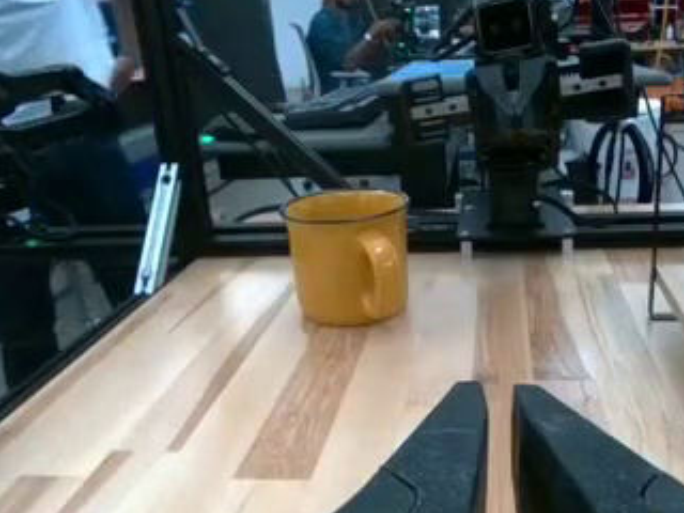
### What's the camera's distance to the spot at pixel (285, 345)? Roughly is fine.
58 centimetres

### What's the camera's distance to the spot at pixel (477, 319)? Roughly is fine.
59 centimetres

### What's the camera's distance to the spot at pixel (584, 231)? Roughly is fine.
74 centimetres

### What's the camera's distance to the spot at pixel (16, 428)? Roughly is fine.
49 centimetres

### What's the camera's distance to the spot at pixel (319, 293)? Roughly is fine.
60 centimetres

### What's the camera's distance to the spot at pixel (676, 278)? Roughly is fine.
51 centimetres

